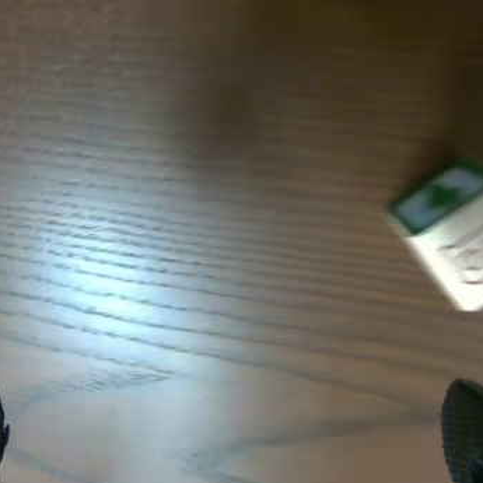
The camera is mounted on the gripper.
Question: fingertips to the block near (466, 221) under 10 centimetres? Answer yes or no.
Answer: yes

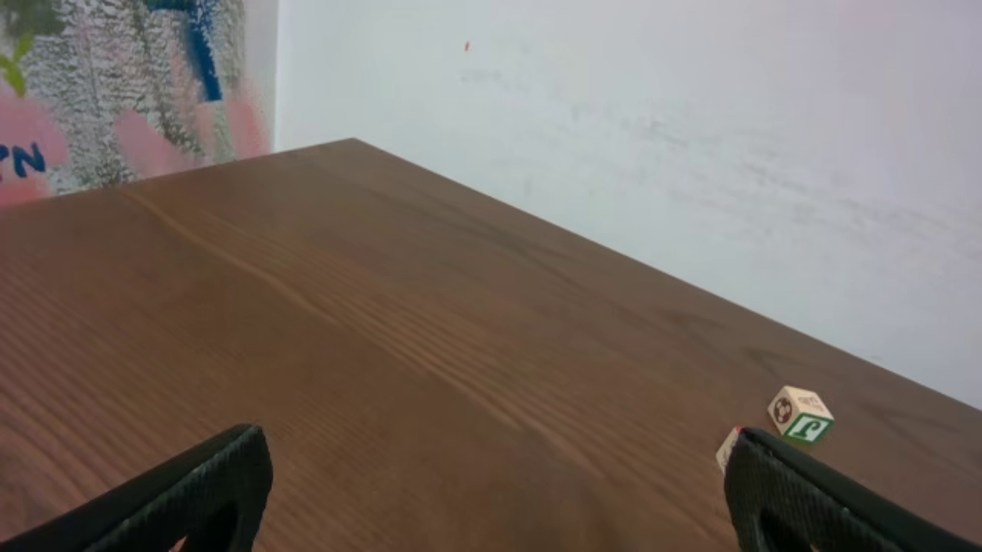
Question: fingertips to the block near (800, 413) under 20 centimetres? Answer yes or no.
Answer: no

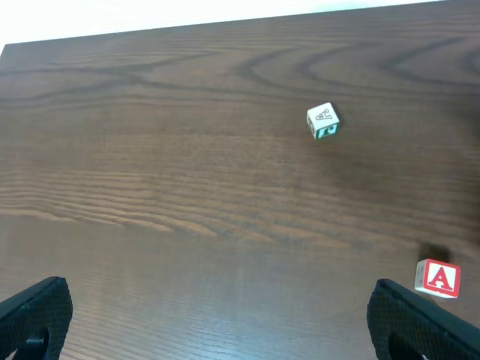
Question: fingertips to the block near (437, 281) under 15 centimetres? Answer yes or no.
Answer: no

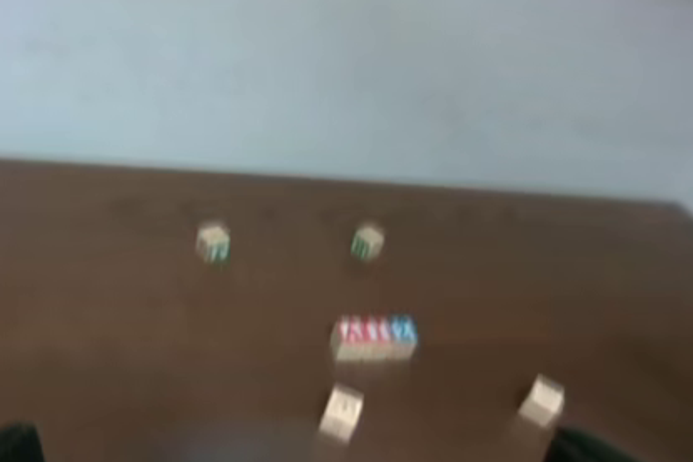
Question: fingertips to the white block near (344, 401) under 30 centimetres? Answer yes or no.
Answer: no

